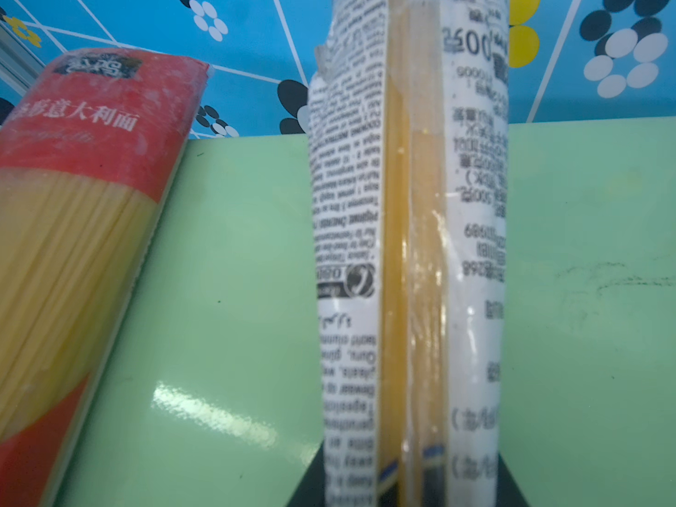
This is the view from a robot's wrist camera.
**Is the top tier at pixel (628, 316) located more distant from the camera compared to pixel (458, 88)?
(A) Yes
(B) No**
A

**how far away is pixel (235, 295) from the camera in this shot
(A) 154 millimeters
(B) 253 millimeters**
A

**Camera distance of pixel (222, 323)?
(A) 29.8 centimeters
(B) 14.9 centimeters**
B

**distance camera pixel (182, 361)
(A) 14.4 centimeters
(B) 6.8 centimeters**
A

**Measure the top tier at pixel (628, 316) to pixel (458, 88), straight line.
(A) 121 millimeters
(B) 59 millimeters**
A

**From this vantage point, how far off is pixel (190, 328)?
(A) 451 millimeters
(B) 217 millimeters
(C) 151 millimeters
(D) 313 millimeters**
C

